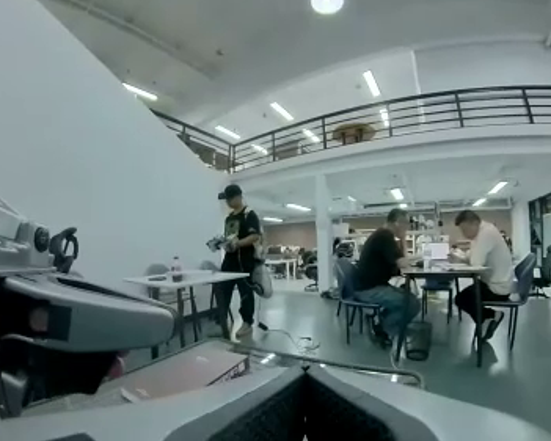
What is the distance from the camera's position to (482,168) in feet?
11.267

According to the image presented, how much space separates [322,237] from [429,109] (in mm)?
3180

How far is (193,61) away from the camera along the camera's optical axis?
18.026 feet

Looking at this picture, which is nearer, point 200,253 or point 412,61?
point 200,253

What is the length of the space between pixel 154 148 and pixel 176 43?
4.079m

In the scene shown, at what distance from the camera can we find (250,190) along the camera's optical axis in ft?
17.645

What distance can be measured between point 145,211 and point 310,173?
9.772ft

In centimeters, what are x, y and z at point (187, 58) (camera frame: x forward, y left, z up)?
(536.2, 223.4, 403.0)

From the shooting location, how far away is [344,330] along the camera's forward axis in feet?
7.599

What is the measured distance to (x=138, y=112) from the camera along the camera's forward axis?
8.322 feet

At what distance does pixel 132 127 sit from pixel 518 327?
4760 mm

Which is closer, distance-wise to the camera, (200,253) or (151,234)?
(151,234)

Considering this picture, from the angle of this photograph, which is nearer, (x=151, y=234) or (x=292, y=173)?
(x=151, y=234)

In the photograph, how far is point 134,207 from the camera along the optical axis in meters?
2.445

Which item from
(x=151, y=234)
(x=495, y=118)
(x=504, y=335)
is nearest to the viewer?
(x=504, y=335)

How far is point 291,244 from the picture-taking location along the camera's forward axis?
299.94 inches

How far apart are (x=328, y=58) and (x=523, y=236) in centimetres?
706.5

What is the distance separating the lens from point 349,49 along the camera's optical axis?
432.5 centimetres

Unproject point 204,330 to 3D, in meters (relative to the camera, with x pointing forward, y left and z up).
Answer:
(2.581, 0.854, -1.264)

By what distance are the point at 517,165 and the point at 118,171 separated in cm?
594.4

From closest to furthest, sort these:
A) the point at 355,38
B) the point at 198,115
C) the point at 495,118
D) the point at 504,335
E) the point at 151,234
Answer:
1. the point at 504,335
2. the point at 151,234
3. the point at 495,118
4. the point at 355,38
5. the point at 198,115

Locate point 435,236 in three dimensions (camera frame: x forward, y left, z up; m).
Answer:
(3.261, -2.521, -0.198)

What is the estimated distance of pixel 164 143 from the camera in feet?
9.403
